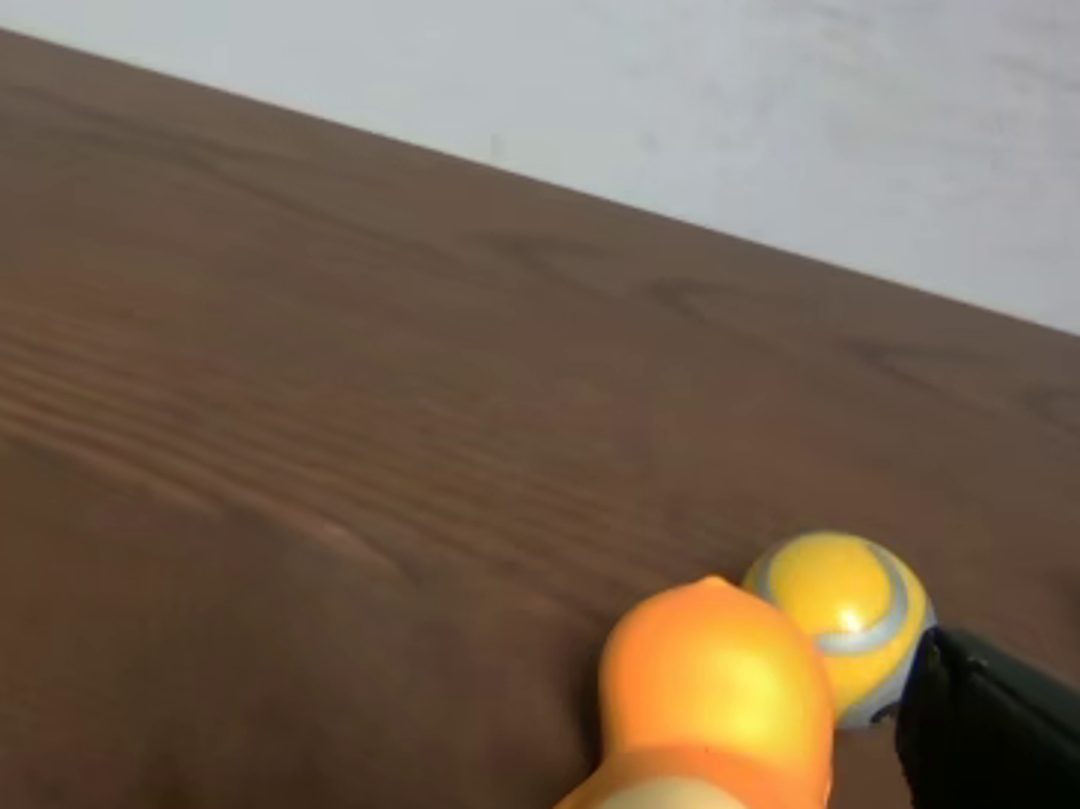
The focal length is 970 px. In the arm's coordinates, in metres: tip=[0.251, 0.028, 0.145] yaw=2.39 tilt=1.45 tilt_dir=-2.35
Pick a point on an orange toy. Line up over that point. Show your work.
Orange toy: pixel (703, 739)
Where the gripper would land: below the image
Gap right in the image: about 0.095 m
Gap up in the image: about 0.082 m
Image right, in the arm's axes = (cos(yaw), sin(yaw)) = (cos(2.39), sin(2.39)) = (-0.731, 0.683)
Image up, in the arm's axes = (-sin(yaw), cos(yaw)) = (-0.683, -0.731)
Move = gap right * image right + gap up * image up = 0.095 * (-0.731, 0.683) + 0.082 * (-0.683, -0.731) = (-0.125, 0.005) m
Target = tip + move = (0.251, 0.028) + (-0.125, 0.005) = (0.126, 0.033) m
Distance to move = sqrt((-0.125)^2 + 0.005^2) = 0.125 m
Lined up already (within 0.02 m)? 0.125 >= 0.02, so no
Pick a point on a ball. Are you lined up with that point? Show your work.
Ball: pixel (852, 605)
Where the gripper would land: below the image
Gap right in the image: about 0.150 m
Gap up in the image: about 0.129 m
Image right, in the arm's axes = (cos(yaw), sin(yaw)) = (cos(2.39), sin(2.39)) = (-0.731, 0.683)
Image up, in the arm's axes = (-sin(yaw), cos(yaw)) = (-0.683, -0.731)
Move = gap right * image right + gap up * image up = 0.150 * (-0.731, 0.683) + 0.129 * (-0.683, -0.731) = (-0.198, 0.008) m
Target = tip + move = (0.251, 0.028) + (-0.198, 0.008) = (0.053, 0.036) m
Distance to move = sqrt((-0.198)^2 + 0.008^2) = 0.198 m
Lined up (within 0.02 m)? 0.198 >= 0.02, so no
